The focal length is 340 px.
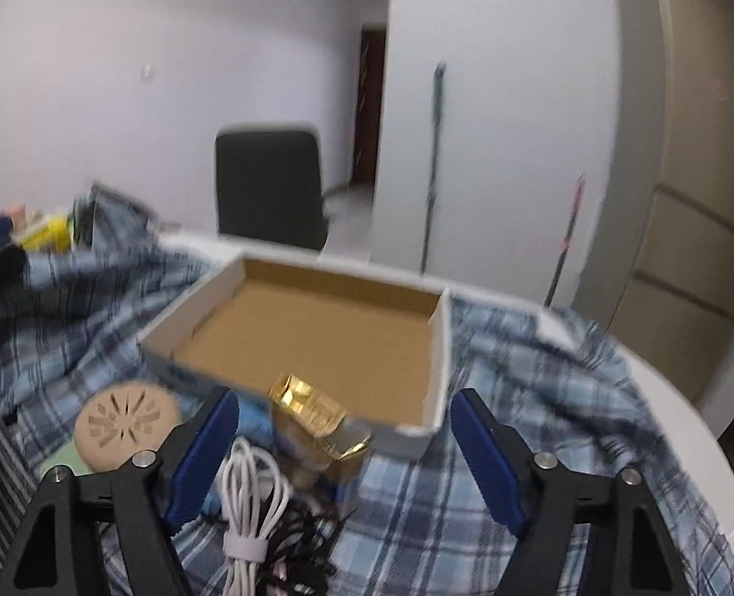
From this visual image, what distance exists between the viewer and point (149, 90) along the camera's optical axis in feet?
4.199

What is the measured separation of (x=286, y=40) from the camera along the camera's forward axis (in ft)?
7.084

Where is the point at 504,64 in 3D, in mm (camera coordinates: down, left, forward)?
(-886, -543, 966)

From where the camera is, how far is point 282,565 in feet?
0.410

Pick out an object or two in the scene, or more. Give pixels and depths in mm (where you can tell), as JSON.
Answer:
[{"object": "gold foil packet", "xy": [315, 418], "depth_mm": 143}, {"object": "white cable coil", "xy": [250, 489]}, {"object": "empty cardboard box", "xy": [320, 341], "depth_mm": 316}, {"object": "table", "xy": [668, 390]}]

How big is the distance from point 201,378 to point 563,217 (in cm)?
136.0

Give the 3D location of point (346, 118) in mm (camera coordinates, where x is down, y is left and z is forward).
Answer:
(-2162, 218, 3614)

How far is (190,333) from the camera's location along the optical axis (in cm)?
29.7

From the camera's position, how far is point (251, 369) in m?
0.273

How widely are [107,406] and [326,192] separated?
12.156ft

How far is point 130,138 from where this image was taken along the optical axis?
1305 millimetres

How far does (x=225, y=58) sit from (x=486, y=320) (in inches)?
93.20

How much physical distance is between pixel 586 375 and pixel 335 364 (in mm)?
233

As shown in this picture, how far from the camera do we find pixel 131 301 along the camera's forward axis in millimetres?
308

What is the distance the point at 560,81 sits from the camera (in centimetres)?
91.0

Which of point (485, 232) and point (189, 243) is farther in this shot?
point (485, 232)

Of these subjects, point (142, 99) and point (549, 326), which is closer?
point (549, 326)

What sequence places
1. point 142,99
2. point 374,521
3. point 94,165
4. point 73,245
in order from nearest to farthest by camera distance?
point 374,521 < point 73,245 < point 94,165 < point 142,99
